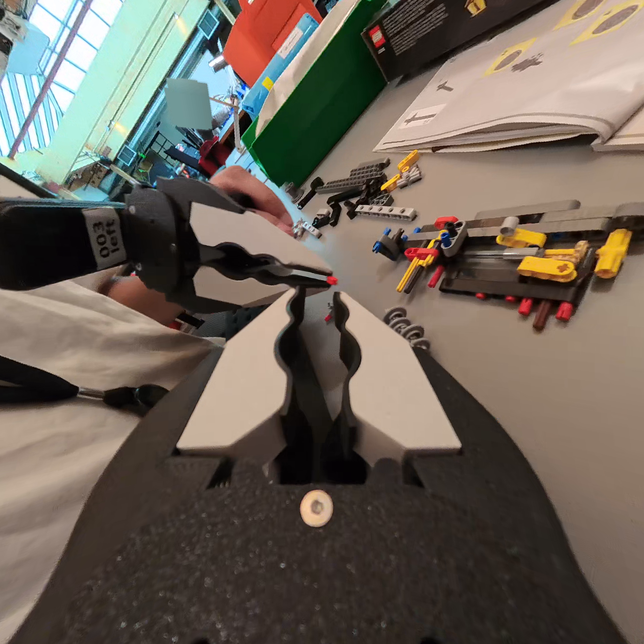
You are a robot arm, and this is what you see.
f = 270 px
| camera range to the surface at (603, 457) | 10.4 cm |
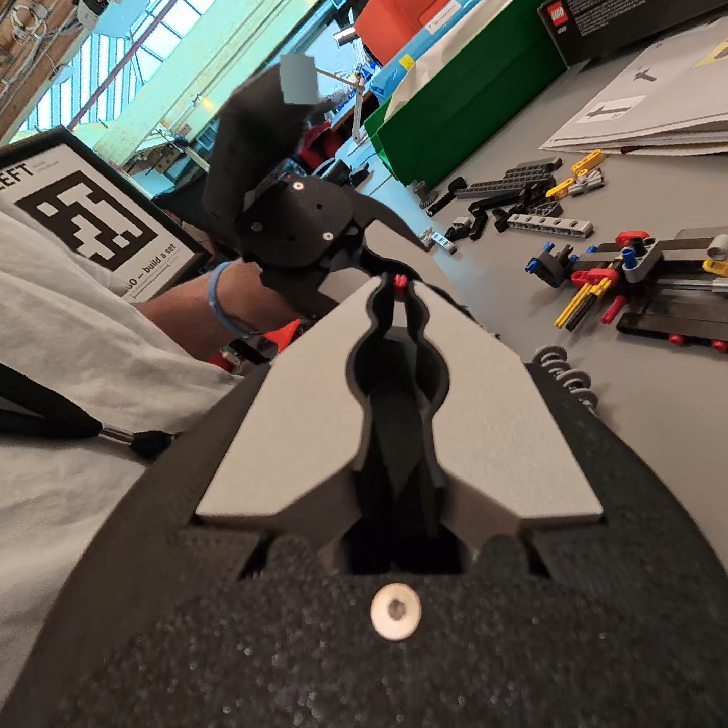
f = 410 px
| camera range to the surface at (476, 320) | 27.8 cm |
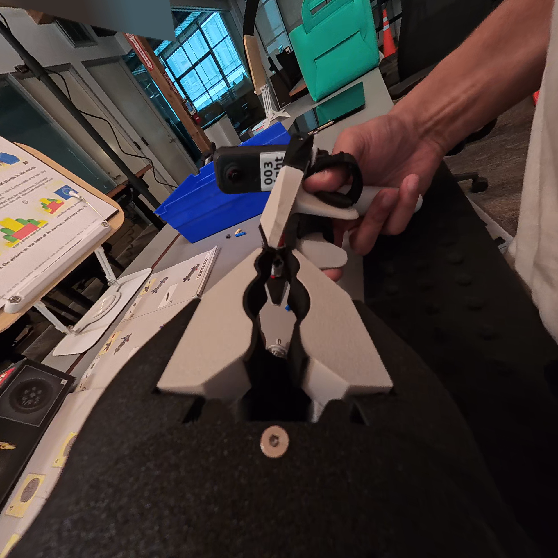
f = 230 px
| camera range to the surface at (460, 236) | 19.6 cm |
